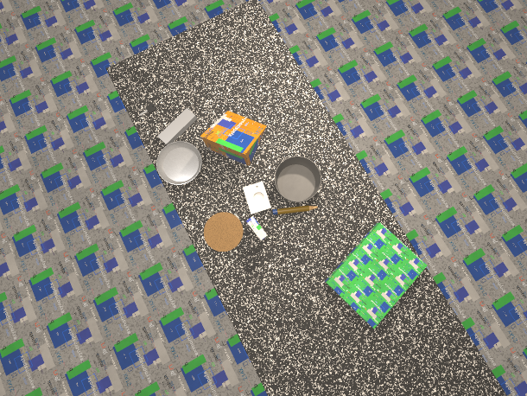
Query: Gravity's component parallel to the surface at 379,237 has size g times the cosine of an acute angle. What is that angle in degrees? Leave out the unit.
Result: 90
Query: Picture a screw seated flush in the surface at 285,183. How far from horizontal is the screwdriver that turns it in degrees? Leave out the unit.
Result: 90
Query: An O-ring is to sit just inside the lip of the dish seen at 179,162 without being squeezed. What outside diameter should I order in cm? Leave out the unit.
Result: 11.9
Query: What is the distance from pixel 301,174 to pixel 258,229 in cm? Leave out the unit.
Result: 20.7
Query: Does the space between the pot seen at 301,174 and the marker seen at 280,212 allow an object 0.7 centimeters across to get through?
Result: yes
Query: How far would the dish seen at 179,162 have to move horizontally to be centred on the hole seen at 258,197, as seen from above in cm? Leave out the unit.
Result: 23.5
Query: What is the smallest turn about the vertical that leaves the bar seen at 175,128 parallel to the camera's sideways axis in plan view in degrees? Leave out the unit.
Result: 47
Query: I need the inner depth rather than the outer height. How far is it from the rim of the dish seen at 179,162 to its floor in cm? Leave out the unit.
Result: 1.7
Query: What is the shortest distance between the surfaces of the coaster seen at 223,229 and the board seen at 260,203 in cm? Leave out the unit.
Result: 3.3
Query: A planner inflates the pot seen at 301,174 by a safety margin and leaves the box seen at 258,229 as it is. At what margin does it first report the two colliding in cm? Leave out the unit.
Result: 8.9
